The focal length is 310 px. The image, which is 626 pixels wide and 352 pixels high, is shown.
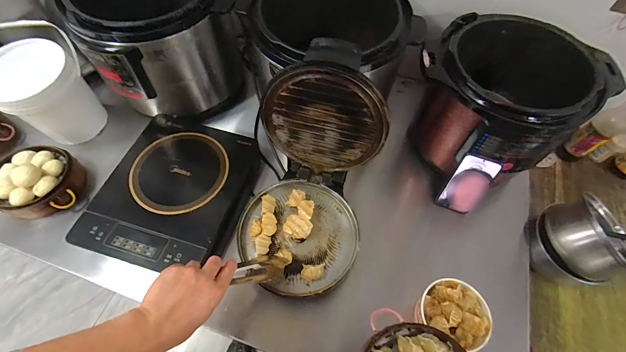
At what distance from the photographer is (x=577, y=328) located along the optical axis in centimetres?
67.2

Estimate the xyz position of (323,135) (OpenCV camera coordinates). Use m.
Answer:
(0.020, -0.082, 0.613)

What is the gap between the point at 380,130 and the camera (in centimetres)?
56.8

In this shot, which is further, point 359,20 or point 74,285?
point 74,285

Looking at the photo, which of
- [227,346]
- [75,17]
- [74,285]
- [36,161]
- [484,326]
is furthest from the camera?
[74,285]

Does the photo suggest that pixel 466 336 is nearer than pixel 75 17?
Yes

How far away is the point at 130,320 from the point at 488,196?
0.898 m

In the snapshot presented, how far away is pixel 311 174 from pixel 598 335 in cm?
72.5

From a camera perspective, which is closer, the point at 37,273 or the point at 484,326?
the point at 484,326

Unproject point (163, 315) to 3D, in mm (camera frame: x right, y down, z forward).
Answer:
(-189, 176, 386)

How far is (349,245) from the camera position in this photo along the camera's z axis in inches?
25.19

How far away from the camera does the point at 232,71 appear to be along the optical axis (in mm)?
815

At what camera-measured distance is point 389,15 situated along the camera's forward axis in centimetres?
74.3

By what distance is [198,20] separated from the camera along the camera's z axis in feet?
2.135

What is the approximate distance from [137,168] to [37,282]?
1.159 meters

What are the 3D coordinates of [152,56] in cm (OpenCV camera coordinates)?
(-33.6, -25.1, 64.0)

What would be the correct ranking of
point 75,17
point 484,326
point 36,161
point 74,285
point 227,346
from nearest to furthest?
point 484,326
point 75,17
point 36,161
point 227,346
point 74,285

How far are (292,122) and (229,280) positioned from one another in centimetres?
31.3

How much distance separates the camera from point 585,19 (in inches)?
30.31

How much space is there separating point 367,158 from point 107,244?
54.5 cm

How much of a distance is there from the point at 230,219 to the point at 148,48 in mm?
398

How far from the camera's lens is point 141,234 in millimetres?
618

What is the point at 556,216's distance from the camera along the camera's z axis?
64.7 cm
